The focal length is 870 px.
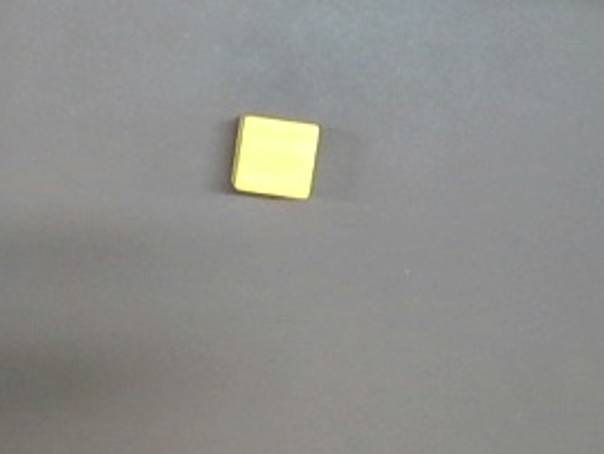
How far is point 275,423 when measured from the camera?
0.652 m

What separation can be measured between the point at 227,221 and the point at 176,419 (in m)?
0.154

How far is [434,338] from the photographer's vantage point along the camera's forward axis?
657mm

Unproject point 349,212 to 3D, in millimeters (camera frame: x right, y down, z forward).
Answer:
(32, -10, 636)

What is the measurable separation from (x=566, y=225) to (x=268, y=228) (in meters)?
0.216

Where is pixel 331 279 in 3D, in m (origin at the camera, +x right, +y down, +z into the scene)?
(0.020, 0.039, 0.642)

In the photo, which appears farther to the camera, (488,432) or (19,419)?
(488,432)

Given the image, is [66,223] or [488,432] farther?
[488,432]

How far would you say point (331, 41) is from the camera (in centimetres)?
61.8

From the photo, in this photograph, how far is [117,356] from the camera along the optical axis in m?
0.630

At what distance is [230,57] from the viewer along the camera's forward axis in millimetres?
611

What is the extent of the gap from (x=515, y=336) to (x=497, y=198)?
0.340ft

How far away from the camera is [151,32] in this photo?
601 millimetres

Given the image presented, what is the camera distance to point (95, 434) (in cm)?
63.6

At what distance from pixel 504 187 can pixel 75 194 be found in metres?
0.307

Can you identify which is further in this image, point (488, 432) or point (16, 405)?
point (488, 432)

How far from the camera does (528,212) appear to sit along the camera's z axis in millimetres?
652

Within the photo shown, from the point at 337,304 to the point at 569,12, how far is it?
0.259m

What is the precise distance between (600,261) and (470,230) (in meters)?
0.100

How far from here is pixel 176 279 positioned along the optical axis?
628 millimetres

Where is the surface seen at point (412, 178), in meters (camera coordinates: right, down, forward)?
(0.077, -0.034, 0.638)
